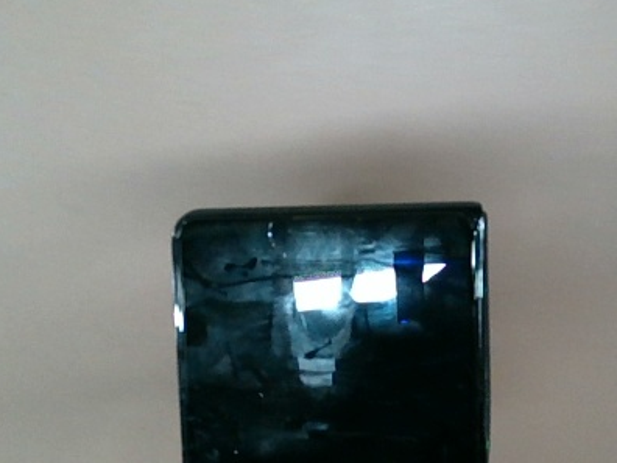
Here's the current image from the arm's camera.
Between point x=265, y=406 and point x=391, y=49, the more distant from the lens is point x=391, y=49.
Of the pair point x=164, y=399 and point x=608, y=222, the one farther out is point x=164, y=399.
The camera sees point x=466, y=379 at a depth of 12.3 cm.
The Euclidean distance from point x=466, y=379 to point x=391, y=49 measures 15.3 cm.
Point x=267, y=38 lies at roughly 24.3 cm from the camera.
